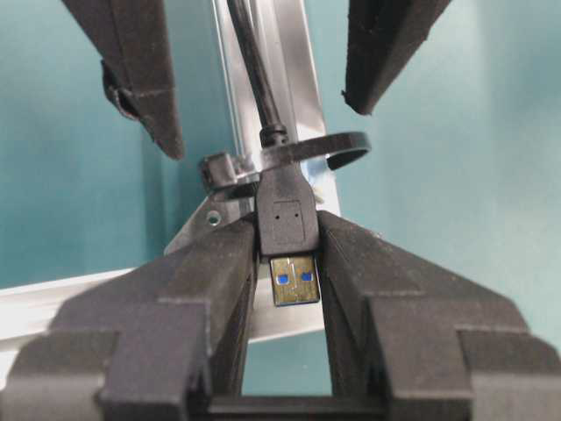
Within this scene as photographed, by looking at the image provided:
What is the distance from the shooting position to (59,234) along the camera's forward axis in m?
0.200

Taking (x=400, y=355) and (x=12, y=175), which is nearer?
(x=400, y=355)

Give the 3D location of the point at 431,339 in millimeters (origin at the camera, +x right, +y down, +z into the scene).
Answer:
(21, 18, 74)

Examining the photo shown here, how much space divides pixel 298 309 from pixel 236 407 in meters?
0.111

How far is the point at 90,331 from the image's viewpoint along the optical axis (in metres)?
0.072

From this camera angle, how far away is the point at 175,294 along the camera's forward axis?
0.275ft

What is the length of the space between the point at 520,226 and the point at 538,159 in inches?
1.17

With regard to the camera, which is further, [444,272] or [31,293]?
[31,293]

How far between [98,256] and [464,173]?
0.476ft

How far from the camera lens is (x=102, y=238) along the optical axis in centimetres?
20.2

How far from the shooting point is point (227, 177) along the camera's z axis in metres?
0.113

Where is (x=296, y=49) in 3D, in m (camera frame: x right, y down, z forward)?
(0.009, -0.052, 0.185)

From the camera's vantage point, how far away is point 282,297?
0.130 metres

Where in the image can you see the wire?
(286, 224)

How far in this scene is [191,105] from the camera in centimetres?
21.2

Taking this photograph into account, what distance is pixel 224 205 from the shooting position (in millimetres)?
184

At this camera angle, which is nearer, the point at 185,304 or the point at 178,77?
the point at 185,304
